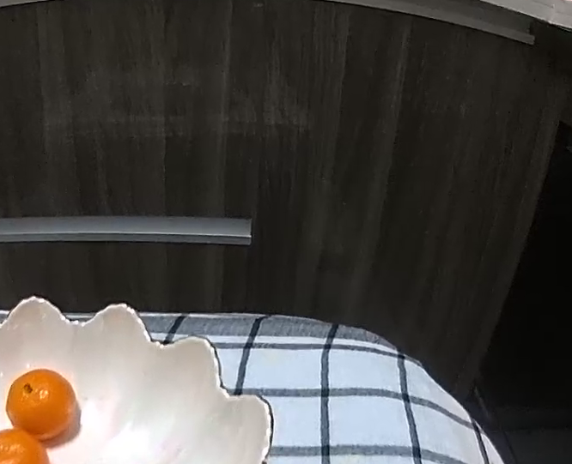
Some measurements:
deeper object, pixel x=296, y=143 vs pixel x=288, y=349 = pixel x=296, y=143
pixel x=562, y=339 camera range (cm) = 61.7
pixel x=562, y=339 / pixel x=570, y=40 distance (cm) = 38.9
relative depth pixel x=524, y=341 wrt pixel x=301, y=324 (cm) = 27.6
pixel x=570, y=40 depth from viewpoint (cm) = 59.9
